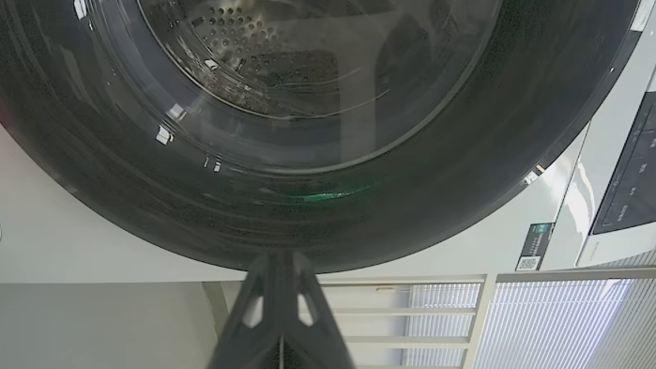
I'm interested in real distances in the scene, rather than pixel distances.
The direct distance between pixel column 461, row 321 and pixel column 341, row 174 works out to 148.9 cm.
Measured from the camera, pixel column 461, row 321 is 172.4 cm away.
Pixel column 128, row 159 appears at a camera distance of 38.6 cm.
